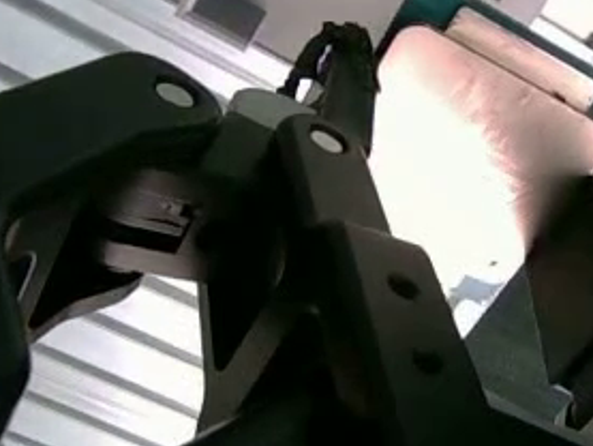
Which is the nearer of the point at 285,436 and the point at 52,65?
the point at 285,436

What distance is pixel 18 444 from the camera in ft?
1.879

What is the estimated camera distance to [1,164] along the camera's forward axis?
8.9 cm

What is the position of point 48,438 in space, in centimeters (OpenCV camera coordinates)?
(-15.6, 13.6, 56.6)

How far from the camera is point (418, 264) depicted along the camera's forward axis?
9.3 centimetres

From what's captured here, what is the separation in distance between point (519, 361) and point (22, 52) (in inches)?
50.55

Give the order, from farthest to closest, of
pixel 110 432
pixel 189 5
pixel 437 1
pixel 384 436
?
pixel 110 432
pixel 189 5
pixel 437 1
pixel 384 436

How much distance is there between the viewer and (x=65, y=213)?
9.7cm

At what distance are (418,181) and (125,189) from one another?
6.1 cm

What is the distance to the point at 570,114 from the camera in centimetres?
14.2

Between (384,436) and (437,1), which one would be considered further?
(437,1)

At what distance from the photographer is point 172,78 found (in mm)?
114

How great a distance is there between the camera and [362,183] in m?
0.108

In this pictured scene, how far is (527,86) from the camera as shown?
140 mm

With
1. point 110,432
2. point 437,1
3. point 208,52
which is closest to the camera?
point 437,1

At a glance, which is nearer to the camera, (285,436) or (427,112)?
(285,436)

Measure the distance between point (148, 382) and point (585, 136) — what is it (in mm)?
425

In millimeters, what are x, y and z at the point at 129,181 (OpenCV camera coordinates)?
(-20, -5, 106)

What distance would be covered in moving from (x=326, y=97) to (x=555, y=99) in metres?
0.040

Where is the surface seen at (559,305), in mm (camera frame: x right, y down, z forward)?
(45, 14, 142)

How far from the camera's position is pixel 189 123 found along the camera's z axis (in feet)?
0.351

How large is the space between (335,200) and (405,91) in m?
0.047

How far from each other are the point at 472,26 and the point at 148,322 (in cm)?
39.5
